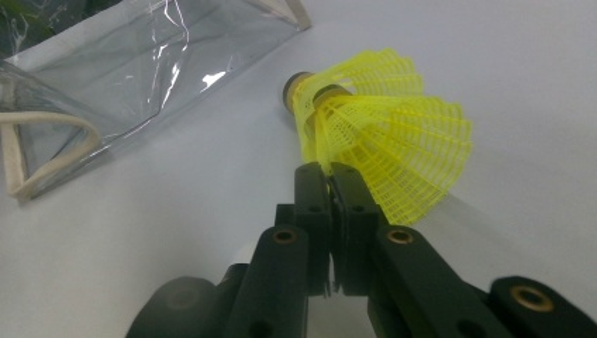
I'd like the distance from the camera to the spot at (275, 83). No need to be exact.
22 cm
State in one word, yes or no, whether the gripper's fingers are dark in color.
Yes
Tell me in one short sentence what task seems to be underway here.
The gripper seems to be picking up a shuttlecock.
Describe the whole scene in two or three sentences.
A black two-fingered gripper reaches toward two overlapping yellow shuttlecocks on a pale surface. A clear plastic item with beige trim, which looks like a bag, lies at the upper left.
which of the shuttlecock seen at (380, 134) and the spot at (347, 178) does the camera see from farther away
The shuttlecock seen at (380, 134)
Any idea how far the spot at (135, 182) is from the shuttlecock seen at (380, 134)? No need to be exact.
15 cm
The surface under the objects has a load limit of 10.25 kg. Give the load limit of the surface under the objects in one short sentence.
The surface's load limit is 10.25 kg.
